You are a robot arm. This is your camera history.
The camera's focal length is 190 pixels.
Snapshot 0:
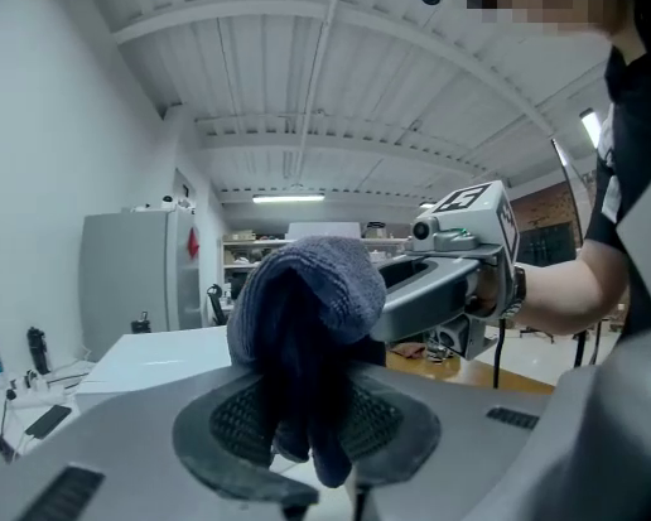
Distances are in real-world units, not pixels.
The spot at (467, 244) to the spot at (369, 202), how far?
about 13.9 feet

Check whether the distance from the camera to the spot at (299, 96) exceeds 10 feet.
no

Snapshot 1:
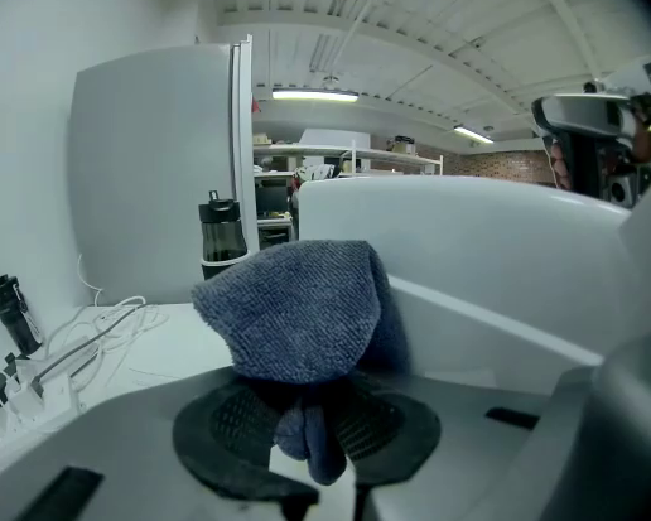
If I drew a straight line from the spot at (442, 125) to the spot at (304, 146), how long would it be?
about 10.3 feet

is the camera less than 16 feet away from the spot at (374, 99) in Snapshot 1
yes

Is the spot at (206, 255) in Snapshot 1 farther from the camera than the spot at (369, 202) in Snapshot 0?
no

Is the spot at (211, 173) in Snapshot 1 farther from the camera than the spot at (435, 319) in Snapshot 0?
yes

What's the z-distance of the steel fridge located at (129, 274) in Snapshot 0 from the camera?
about 2.0 feet

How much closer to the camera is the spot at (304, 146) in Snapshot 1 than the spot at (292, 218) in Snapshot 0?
3.8 feet

